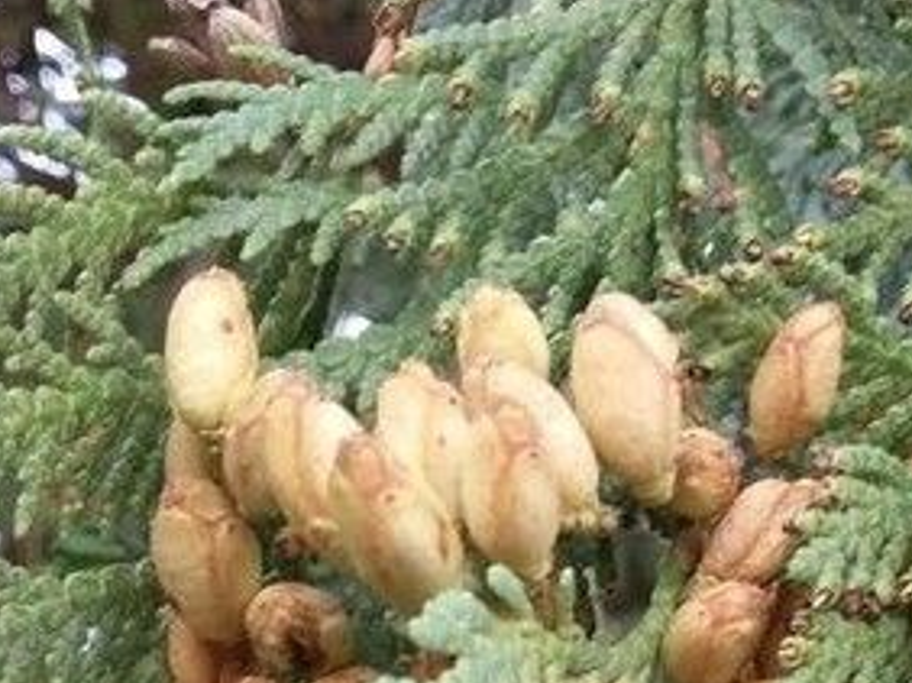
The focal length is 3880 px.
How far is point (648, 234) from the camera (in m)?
0.22
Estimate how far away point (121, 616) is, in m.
0.21
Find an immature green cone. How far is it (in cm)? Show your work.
Position in the image: (629, 393)
Opposite edges: (606, 292), (651, 503)
Span in pixels = sqrt((651 - 606)**2 + (503 - 292)**2) = 216 px
True span ~ 1.0 cm
Distance from the camera = focal length * true span / span in pixels = 3880 * 1.0 / 216 = 18.0 cm
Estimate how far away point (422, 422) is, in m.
0.18
